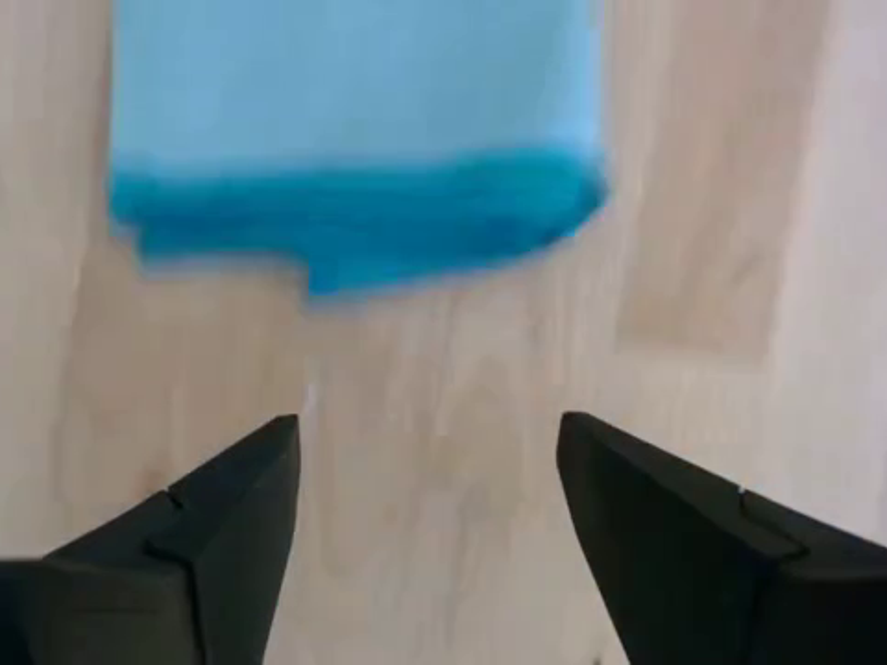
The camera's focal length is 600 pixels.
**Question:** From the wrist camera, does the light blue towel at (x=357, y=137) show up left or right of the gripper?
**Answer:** Left

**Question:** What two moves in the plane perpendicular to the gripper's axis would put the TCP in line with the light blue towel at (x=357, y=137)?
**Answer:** Left by 0.5 inches; up by 1.9 inches

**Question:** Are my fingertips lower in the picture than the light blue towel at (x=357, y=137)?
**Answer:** Yes

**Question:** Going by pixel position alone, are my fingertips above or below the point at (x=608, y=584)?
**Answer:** Above

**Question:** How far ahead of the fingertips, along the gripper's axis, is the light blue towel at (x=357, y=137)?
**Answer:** 2.5 inches

